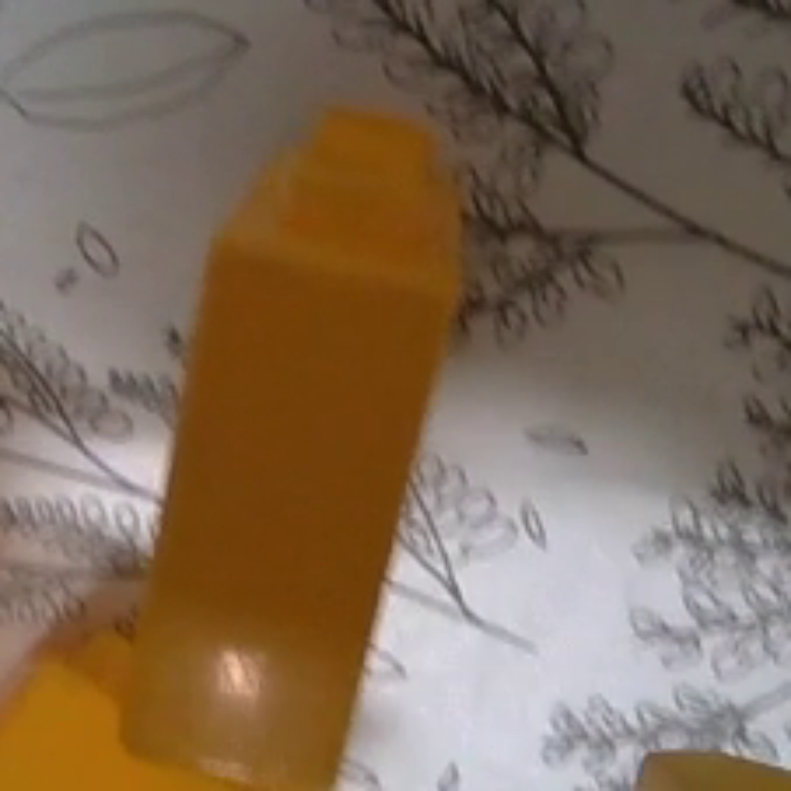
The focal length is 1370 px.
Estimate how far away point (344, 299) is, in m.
0.08
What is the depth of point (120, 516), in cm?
12.4
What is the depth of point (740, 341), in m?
0.11
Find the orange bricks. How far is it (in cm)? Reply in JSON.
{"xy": [306, 428], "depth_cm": 8.5}
